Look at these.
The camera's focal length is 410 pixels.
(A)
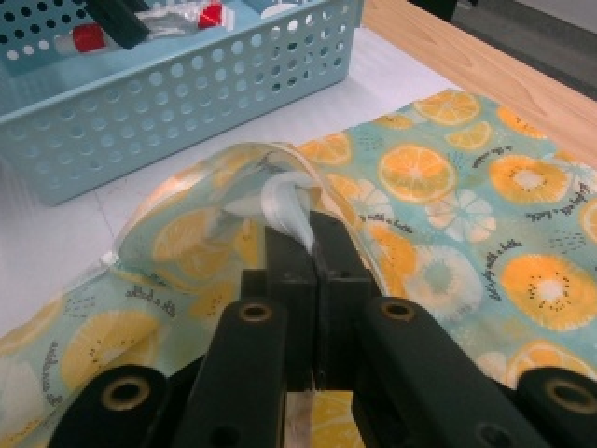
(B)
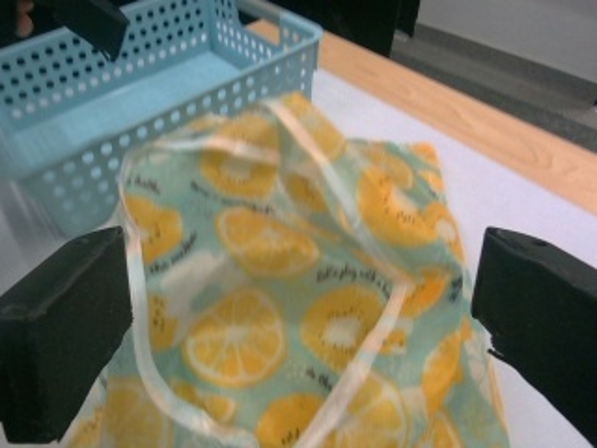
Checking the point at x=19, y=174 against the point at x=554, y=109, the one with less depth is the point at x=19, y=174.
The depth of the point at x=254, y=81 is 0.346m.
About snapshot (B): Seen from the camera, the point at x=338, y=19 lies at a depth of 1.428m.
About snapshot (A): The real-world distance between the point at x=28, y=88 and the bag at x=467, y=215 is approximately 0.393m.
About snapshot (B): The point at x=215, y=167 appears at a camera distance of 0.216m.
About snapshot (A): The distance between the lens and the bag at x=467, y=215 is 0.266m.
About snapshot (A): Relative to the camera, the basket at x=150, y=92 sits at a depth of 0.254m.
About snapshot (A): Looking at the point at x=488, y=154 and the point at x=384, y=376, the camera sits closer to the point at x=384, y=376.
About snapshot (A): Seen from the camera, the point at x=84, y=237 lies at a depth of 0.263m.
